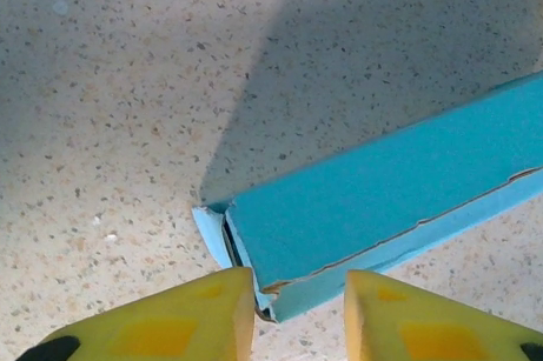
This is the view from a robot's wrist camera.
[request] how much do i slide the jaws over and up or down so they're lined up on the blue box at (447, 175)
[reply] Right: 3.8cm, up: 0.8cm.
[request] Guess how far the blue box at (447, 175) is from the lens.
[reply] Around 11.8cm.
